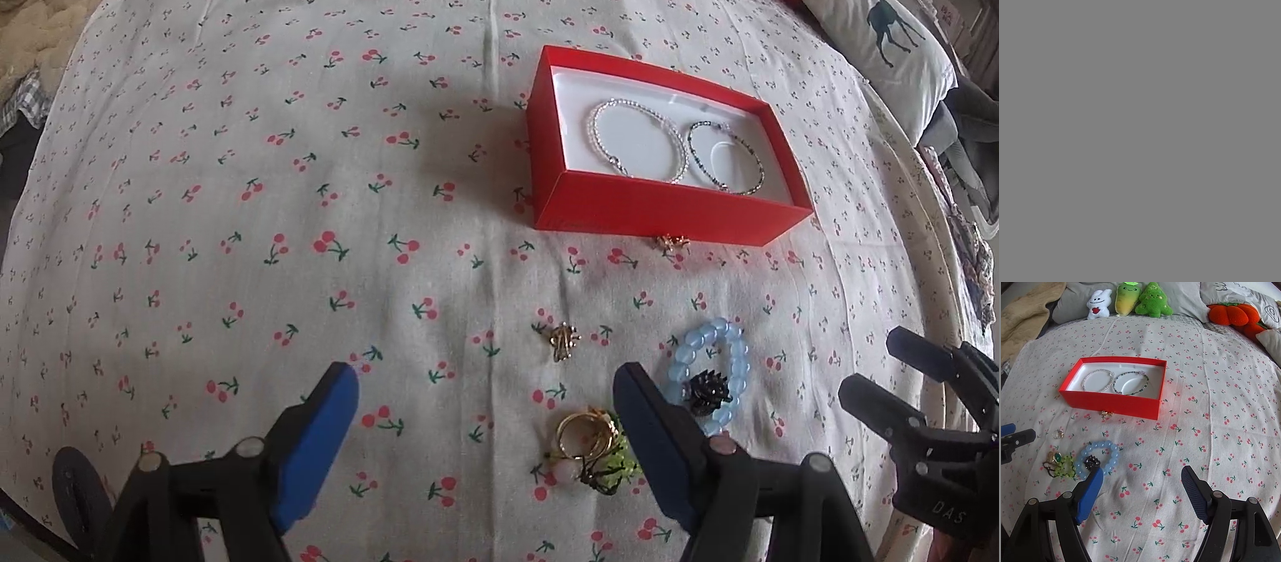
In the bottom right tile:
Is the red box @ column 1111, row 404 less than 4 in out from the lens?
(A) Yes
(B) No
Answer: (B) No
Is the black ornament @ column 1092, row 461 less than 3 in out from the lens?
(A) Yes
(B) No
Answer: (B) No
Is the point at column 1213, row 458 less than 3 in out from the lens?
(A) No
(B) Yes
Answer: (A) No
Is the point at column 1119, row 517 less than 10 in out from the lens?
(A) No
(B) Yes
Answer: (B) Yes
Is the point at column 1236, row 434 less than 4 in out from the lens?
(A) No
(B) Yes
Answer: (A) No
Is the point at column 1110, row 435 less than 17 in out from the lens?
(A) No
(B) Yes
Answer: (B) Yes
